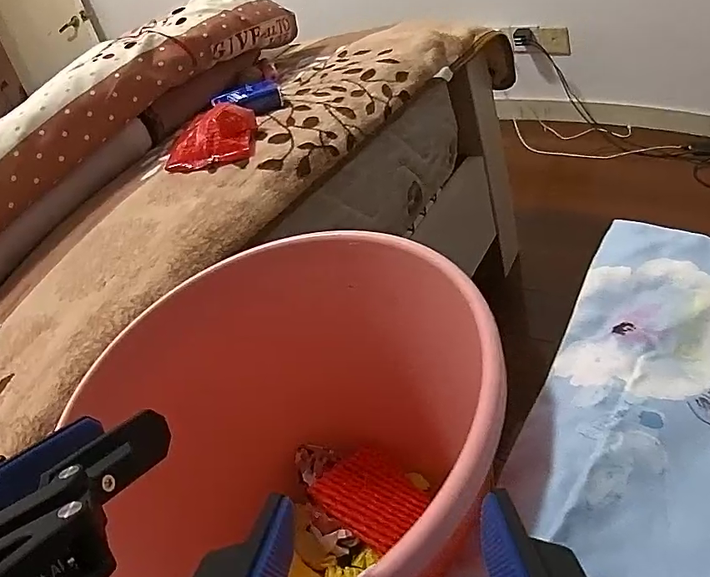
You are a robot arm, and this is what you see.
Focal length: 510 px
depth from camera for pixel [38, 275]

44.3 centimeters

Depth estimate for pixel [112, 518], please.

23.0 centimeters

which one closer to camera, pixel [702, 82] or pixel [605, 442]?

pixel [605, 442]

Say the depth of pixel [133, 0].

201.2 centimeters

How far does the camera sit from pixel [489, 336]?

18.4 centimeters

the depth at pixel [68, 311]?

37.9 centimeters

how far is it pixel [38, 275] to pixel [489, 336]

44.8 centimeters

